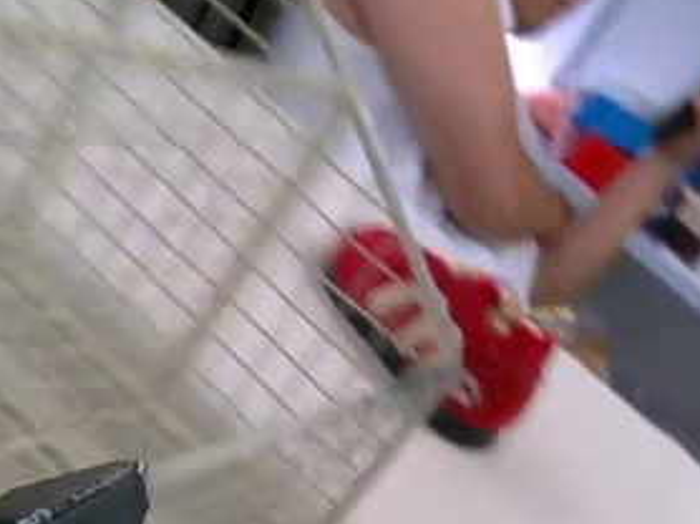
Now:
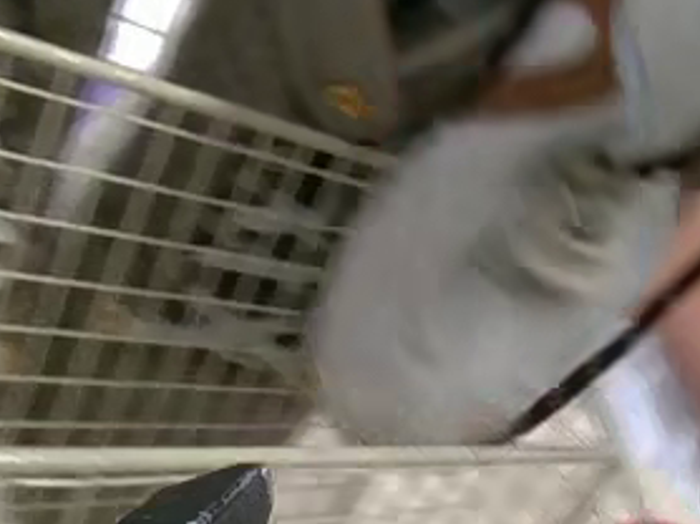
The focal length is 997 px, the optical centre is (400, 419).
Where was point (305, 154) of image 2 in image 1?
out of view
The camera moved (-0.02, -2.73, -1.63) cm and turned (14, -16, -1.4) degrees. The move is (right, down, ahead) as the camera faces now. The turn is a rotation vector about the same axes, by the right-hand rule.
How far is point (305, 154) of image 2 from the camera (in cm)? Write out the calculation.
In image 1: out of view, so can't triangulate
Depth: about 23.4 cm
